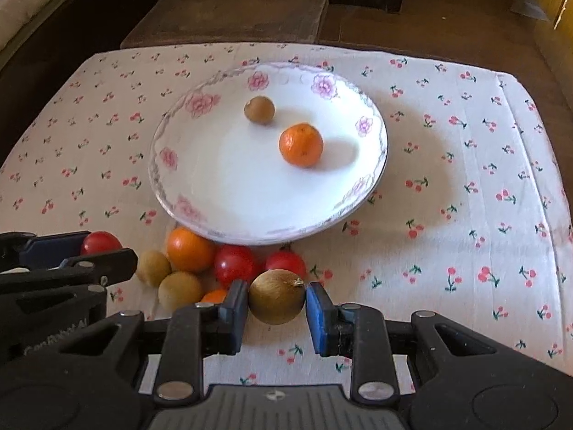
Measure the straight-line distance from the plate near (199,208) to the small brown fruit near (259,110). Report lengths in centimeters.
9.8
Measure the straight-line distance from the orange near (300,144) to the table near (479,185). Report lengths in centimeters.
15.2
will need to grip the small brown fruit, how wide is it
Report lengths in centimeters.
2.6
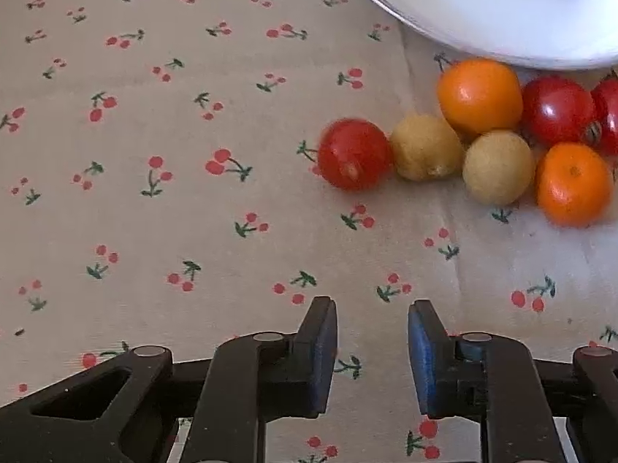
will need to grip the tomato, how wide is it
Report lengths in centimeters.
2.8
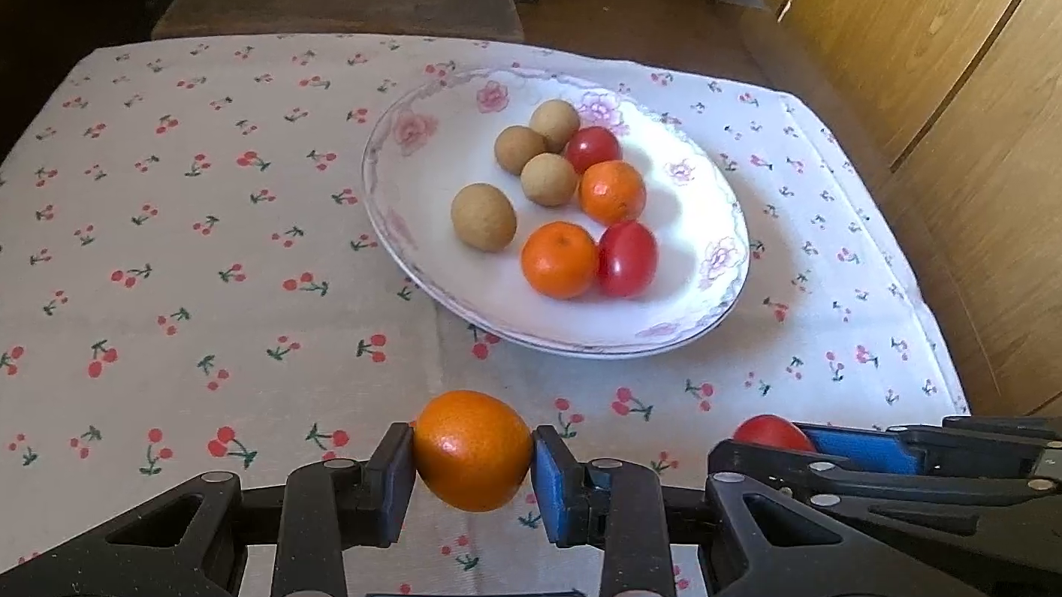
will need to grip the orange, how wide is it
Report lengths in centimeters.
3.2
